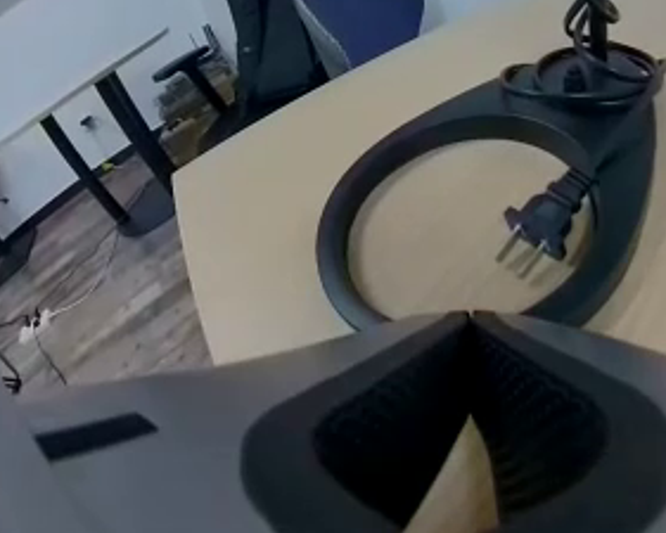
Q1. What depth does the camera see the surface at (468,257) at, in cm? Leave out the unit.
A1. 14.8

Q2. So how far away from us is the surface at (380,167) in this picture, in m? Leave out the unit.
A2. 0.192

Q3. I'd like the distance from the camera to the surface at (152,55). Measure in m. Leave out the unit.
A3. 2.257

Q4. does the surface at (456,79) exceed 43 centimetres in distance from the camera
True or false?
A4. false

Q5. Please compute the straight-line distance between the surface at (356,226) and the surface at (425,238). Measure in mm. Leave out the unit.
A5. 38

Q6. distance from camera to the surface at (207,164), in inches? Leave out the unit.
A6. 11.7

